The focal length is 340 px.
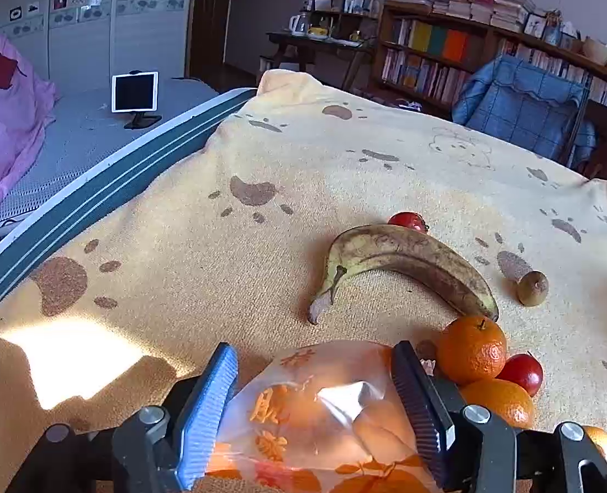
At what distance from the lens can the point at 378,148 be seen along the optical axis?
1.270 ft

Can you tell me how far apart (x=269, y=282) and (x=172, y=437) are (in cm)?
13.8

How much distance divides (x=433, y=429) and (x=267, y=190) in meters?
0.242

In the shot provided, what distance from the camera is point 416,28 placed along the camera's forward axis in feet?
5.590

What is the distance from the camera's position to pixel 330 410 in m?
0.087

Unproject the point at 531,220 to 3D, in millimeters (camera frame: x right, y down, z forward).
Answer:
(250, -31, 314)

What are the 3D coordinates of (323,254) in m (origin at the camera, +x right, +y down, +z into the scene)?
(0.014, 0.005, 0.232)

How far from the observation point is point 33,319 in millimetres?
143

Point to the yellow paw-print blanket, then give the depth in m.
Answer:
[345, 173], 0.310 m

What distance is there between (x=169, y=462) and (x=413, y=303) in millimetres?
177

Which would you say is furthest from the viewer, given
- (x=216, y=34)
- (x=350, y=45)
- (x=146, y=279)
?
(x=216, y=34)

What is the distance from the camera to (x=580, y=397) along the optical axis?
0.509 ft

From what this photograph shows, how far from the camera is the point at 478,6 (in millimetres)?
1227

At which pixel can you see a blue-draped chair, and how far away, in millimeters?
[522, 107], 1113 millimeters

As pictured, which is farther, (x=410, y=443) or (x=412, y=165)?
(x=412, y=165)

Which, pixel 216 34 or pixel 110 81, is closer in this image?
pixel 110 81

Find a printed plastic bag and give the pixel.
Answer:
(317, 422)

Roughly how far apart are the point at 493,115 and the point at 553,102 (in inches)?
11.72

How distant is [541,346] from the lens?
18.8 cm

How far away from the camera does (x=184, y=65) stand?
123.28 inches
